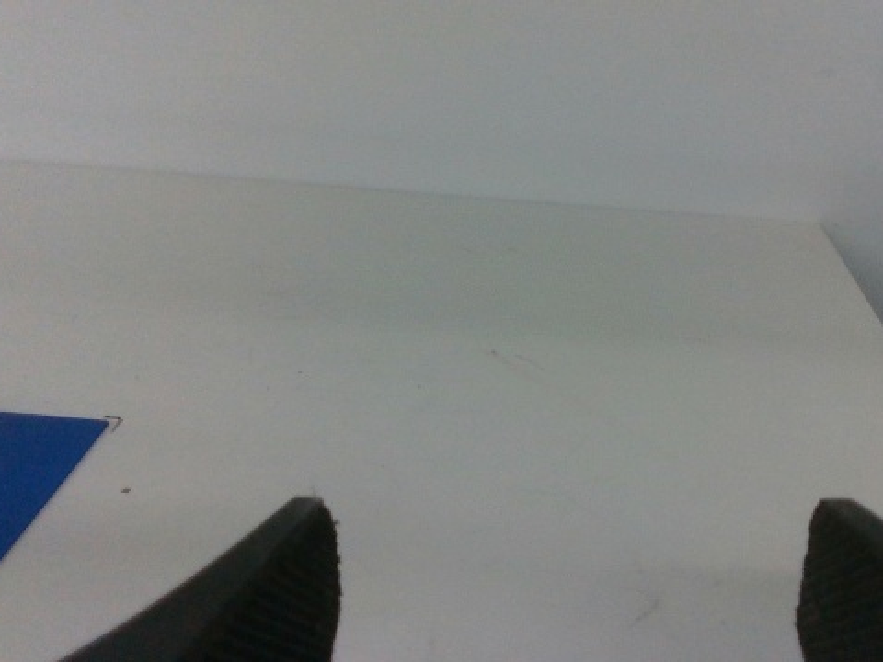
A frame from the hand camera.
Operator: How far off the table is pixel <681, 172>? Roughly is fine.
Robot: ~0.03 meters
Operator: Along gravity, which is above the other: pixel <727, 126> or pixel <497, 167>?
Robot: pixel <727, 126>
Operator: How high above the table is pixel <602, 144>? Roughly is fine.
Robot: ~0.05 meters
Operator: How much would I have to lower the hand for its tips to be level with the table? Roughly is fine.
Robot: ~0.16 meters
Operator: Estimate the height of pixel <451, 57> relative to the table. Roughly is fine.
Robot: ~0.11 meters
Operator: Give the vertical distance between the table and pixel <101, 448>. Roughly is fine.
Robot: ~0.00 meters
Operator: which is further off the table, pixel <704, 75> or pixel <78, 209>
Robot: pixel <704, 75>
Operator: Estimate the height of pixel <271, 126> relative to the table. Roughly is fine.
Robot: ~0.04 meters
